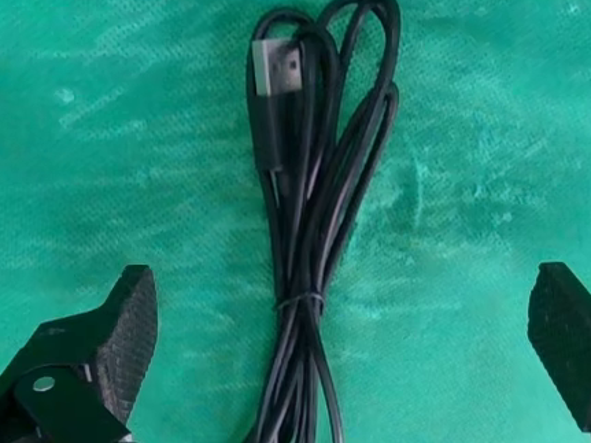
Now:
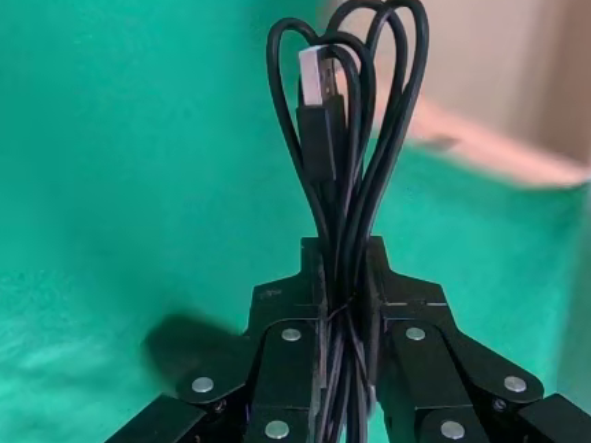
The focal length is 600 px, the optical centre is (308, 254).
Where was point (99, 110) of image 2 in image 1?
out of view
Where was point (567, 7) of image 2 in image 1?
out of view
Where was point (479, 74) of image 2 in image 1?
out of view
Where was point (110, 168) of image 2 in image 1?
out of view
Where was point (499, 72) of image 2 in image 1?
out of view
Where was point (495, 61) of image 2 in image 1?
out of view
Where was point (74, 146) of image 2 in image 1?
out of view
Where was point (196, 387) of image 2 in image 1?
on the gripper
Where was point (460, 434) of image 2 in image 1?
on the gripper
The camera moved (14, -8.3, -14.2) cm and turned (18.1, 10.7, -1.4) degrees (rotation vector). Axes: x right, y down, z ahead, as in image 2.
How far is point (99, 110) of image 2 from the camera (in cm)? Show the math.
Same point in image 1: out of view, so can't triangulate
Depth ≈ 33.7 cm
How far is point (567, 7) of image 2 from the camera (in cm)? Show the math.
Same point in image 1: out of view, so can't triangulate
Depth ≈ 40.6 cm
